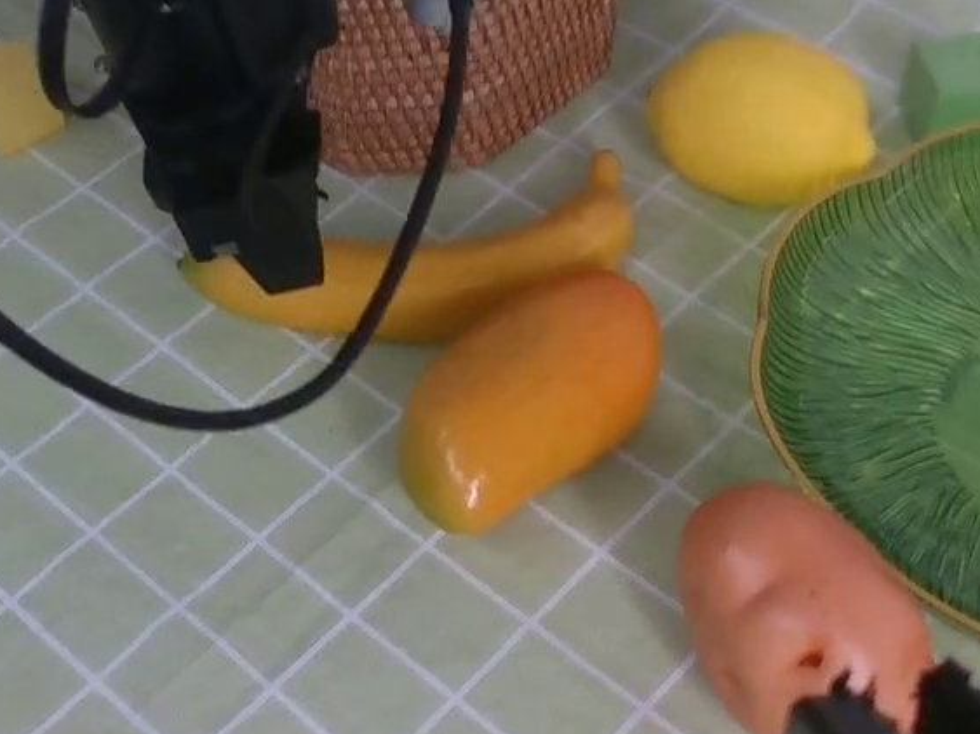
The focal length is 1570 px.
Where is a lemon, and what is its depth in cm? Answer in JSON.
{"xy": [763, 129], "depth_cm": 62.2}
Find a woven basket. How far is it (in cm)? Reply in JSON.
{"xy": [545, 13], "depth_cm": 63.5}
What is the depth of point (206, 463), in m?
0.601
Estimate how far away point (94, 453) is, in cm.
60.9
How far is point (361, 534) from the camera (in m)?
0.576
